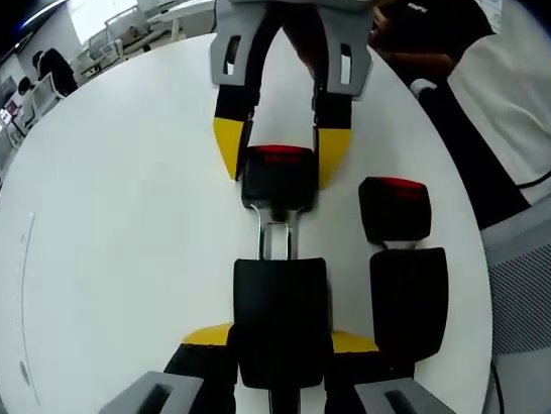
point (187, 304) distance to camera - 119 mm.
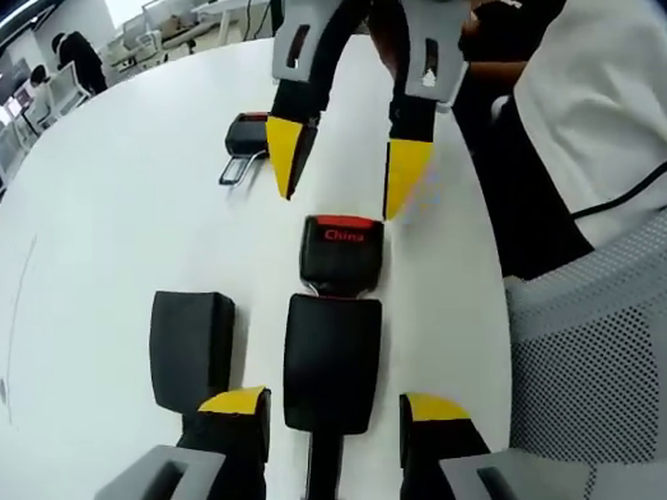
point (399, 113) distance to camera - 119 mm.
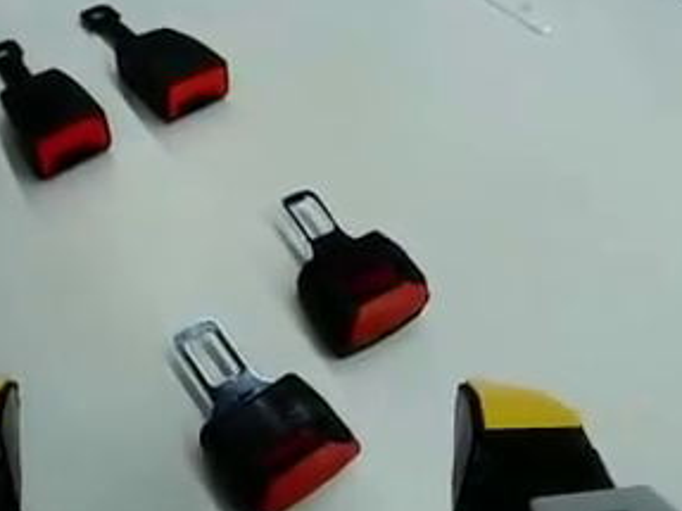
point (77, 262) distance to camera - 226 mm.
